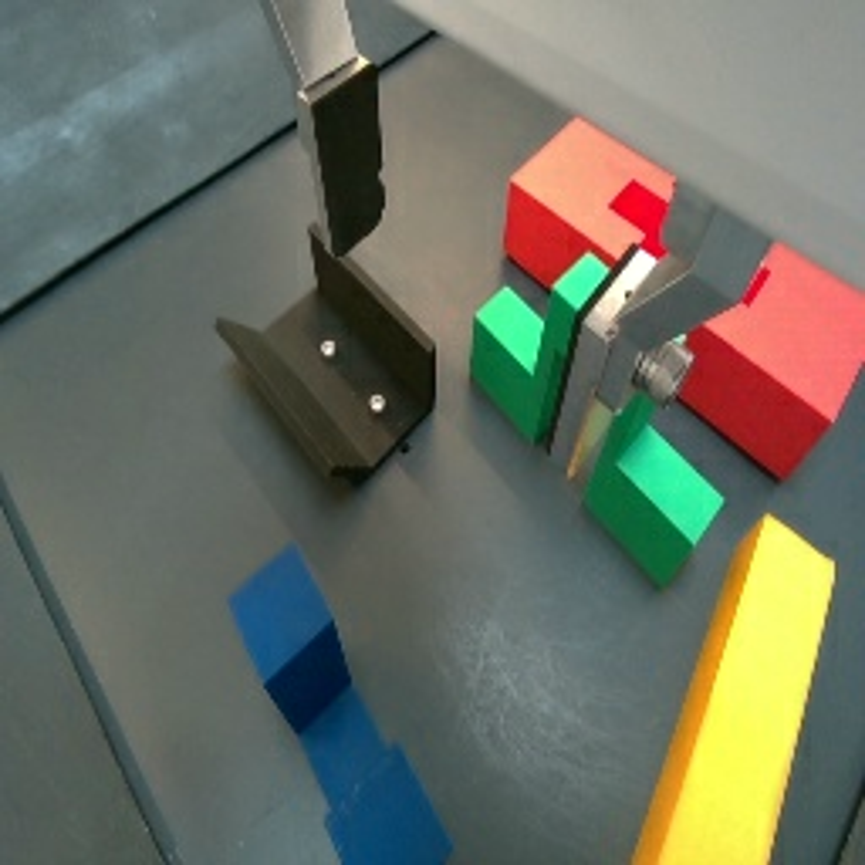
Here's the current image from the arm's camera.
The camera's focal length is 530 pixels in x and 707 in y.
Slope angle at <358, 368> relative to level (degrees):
1°
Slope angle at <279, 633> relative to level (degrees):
0°
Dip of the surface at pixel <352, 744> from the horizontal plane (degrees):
1°
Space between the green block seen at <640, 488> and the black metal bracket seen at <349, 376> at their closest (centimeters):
10.3 cm
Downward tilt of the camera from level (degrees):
56°
